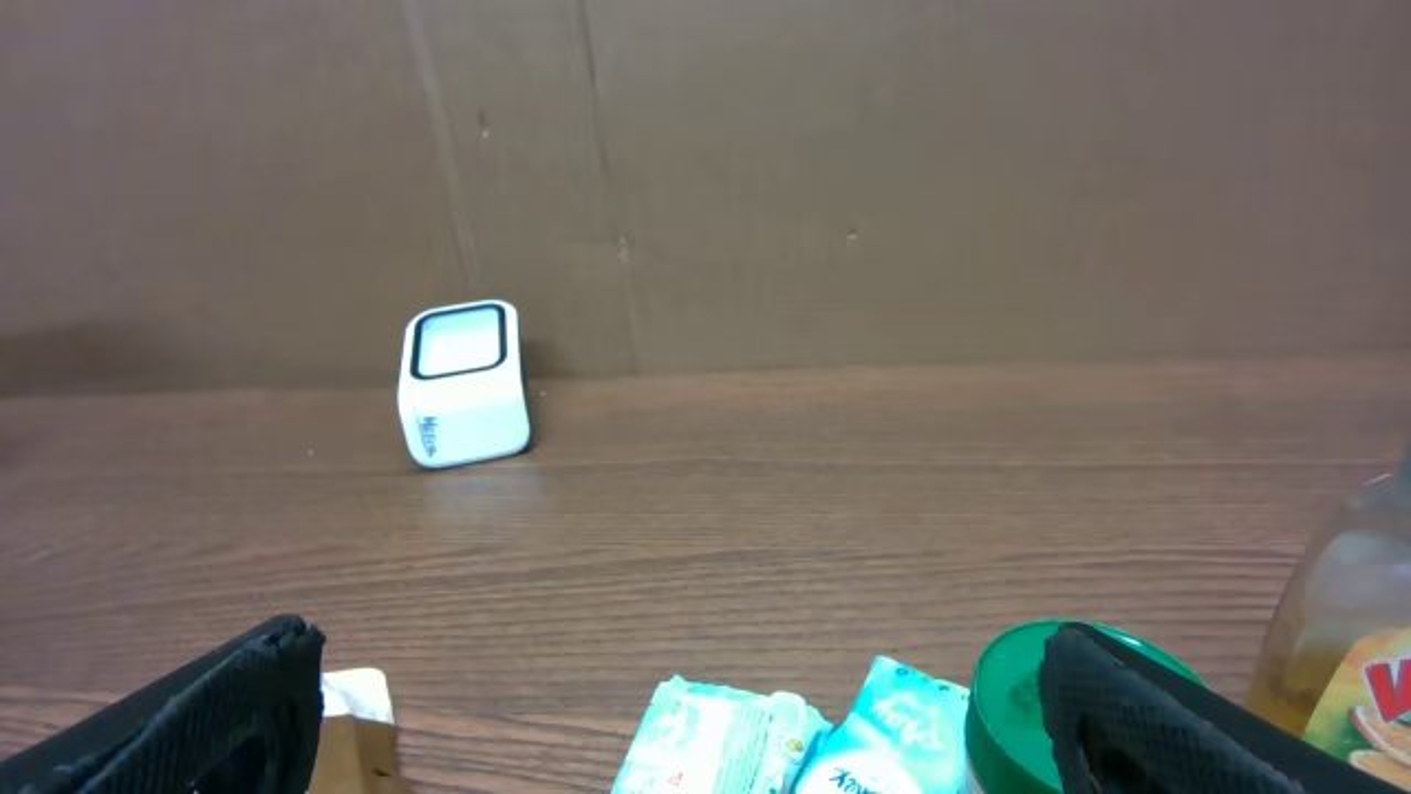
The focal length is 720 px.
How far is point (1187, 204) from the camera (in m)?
0.525
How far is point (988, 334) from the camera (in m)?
0.591
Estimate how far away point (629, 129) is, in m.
0.568
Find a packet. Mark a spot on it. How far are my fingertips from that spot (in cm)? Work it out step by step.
Where the fingertips would meet: at (697, 656), depth ≈ 9.5 cm
Packet: at (722, 742), depth ≈ 26.7 cm
Forward = object depth - fingertip depth = 26.7 - 9.5 = 17.2 cm
Right of the fingertips ≈ 0.9 cm
Down from the fingertips ≈ 9.6 cm
Straight-line distance = √(forward² + right² + down²) = √(17.2² + 0.9² + 9.6²) = 19.7 cm
